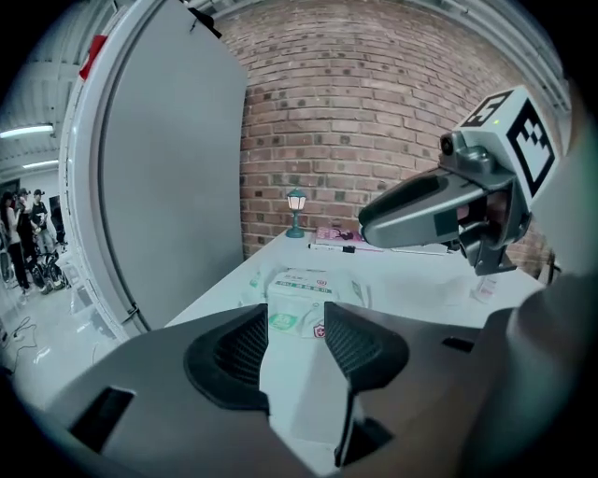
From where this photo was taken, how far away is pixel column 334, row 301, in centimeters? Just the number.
17.1
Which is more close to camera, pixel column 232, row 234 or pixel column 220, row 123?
pixel column 220, row 123
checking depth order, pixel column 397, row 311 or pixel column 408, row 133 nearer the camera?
pixel column 397, row 311
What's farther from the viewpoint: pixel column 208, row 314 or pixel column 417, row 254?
pixel column 417, row 254
